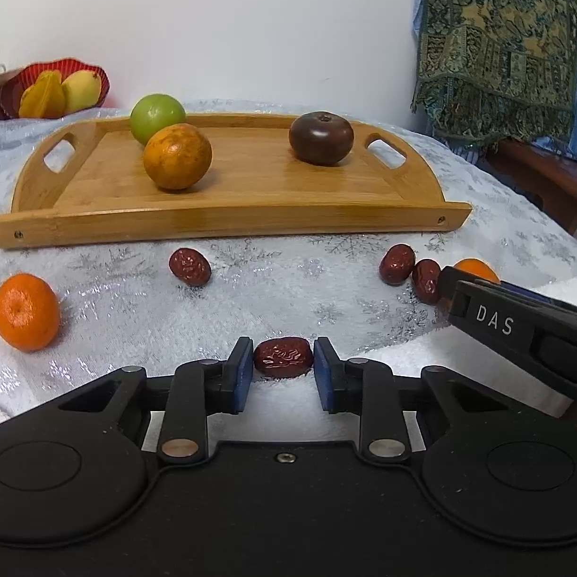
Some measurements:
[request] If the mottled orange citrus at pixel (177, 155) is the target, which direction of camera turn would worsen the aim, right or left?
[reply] right
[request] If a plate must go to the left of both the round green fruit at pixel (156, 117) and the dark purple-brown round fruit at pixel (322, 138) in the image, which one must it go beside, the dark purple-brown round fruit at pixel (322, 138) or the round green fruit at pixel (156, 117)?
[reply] the round green fruit
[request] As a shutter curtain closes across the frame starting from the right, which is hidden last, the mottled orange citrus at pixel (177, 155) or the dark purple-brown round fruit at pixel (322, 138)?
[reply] the mottled orange citrus
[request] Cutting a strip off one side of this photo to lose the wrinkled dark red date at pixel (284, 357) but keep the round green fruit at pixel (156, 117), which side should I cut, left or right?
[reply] right
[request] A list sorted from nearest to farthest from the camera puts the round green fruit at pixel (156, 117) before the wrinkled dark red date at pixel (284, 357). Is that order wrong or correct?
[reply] wrong
